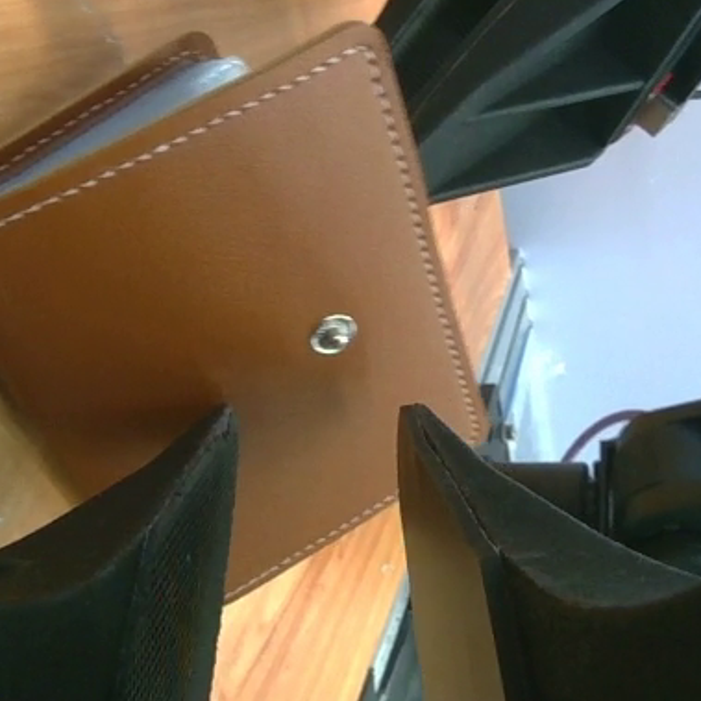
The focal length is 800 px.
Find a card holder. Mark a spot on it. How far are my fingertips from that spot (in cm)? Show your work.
Where the fingertips would meet: pixel (313, 416), depth ~ 14.9 cm
Card holder: pixel (196, 272), depth ~ 13.0 cm
Ahead = object depth - fingertip depth = 13.0 - 14.9 = -1.9 cm
Right of the fingertips ~ -1.9 cm
Down from the fingertips ~ -2.6 cm
Straight-line distance = sqrt(ahead**2 + right**2 + down**2) = sqrt((-1.9)**2 + (-1.9)**2 + (-2.6)**2) = 3.7 cm
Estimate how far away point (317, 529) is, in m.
0.164
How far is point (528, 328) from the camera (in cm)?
70.6
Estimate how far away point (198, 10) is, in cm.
21.4
